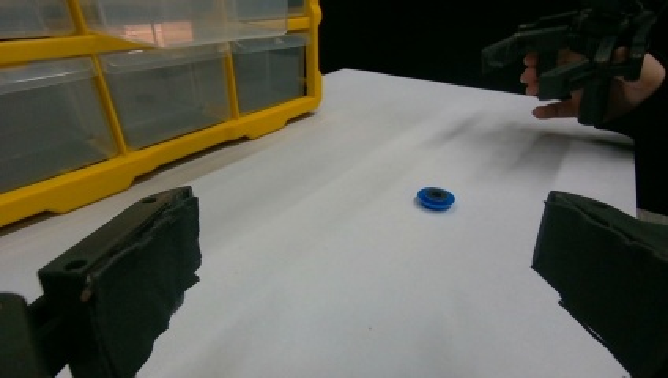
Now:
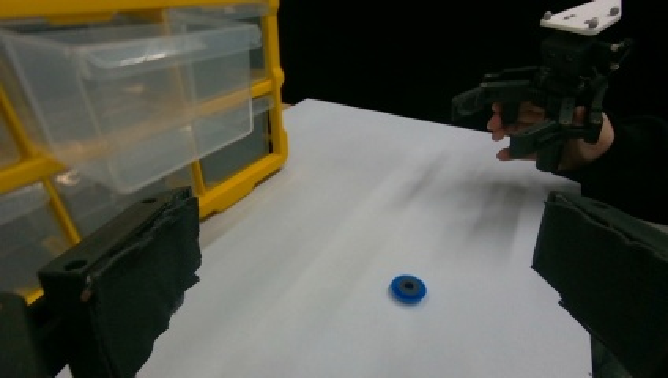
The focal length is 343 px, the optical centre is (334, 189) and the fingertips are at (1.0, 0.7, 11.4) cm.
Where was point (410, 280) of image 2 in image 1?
[438, 191]
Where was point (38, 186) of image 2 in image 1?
[85, 58]
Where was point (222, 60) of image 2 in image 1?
out of view
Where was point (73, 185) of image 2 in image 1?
[118, 68]
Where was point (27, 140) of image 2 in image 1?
[82, 17]
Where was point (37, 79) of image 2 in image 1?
out of view
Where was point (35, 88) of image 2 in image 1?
out of view
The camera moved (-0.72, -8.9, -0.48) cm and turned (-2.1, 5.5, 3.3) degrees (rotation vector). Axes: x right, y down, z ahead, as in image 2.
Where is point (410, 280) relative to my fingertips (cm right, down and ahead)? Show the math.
Match in image 1: (438, 191)
Lens distortion: small
Without the rotation = (438, 191) rotated by (2.1, -5.5, -3.3) degrees = (403, 174)
Parallax in y = 174 - 280 = -106 px
Pixels from centre = 174 - 189 = -15 px
Depth = (focal length × move down - pixels from centre × move ahead) / parallax = (343 × (-8.9) - (-15) × (-0.48)) / (-106) = (-3052.7 - 7.2) / (-106) = -3059.9 / (-106) = 28.9 cm
Right of the camera = (x - centre x) × depth / focal length = (410 - 334) × 28.9 / 343 = 6.4 cm
Down from the camera = (y - centre y) × depth / focal length = (280 - 189) × 28.9 / 343 = 7.7 cm
Offset = (right, down, depth) - fingertips = (6.4, 7.7, 28.9) - (1.0, 0.7, 11.4) = (5.4, 7.0, 17.5) cm
Between the fingers? no
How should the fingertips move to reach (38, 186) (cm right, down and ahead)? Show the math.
Match in image 1: (85, 58)
Lens distortion: small
Without the rotation = (85, 58) rotated by (2.1, -5.5, -3.3) degrees = (18, 49)
Parallax in y = 49 - 186 = -137 px
Pixels from centre = 49 - 189 = -140 px
Depth = (focal length × move down - pixels from centre × move ahead) / parallax = (343 × (-8.9) - (-140) × (-0.48)) / (-137) = (-3052.7 - 67.2) / (-137) = -3119.9 / (-137) = 22.8 cm
Right of the camera ≈ -19.9 cm
Down from the camera ≈ -0.2 cm
Offset = (right, down, depth) - fingertips = (-19.9, -0.2, 22.8) - (1.0, 0.7, 11.4) = (-20.9, -0.9, 11.4) cm
Between the fingers? no
